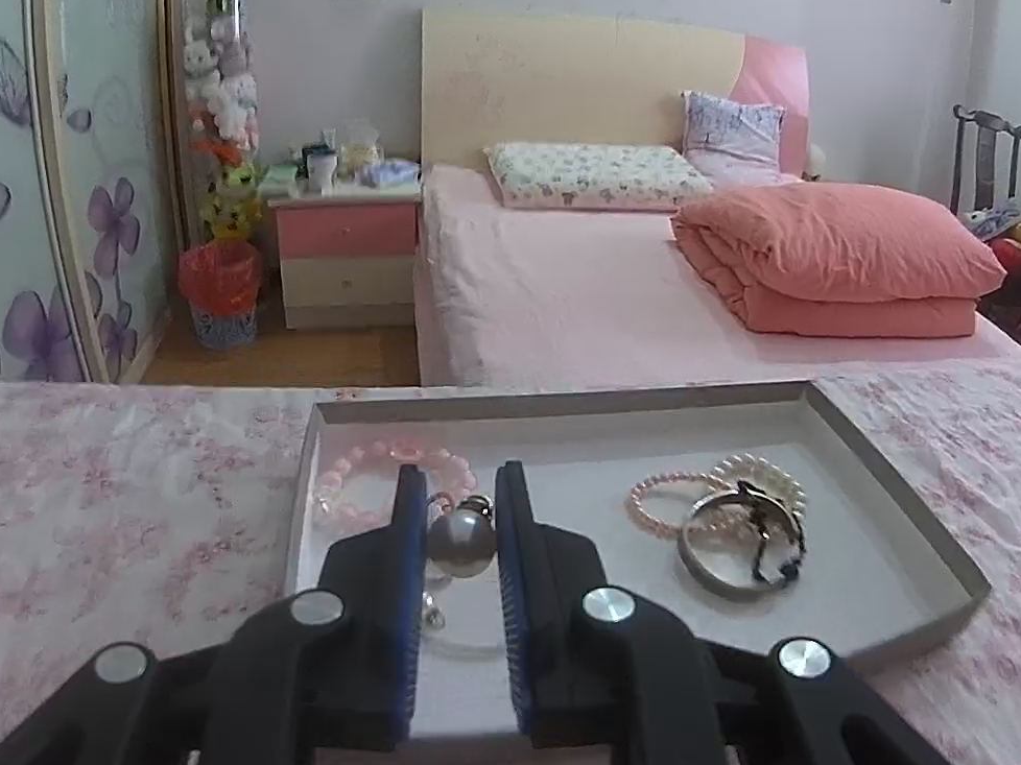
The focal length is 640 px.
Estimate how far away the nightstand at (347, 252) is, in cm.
207.7
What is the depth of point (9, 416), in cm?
38.0
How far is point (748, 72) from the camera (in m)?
2.091
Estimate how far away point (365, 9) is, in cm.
196.5
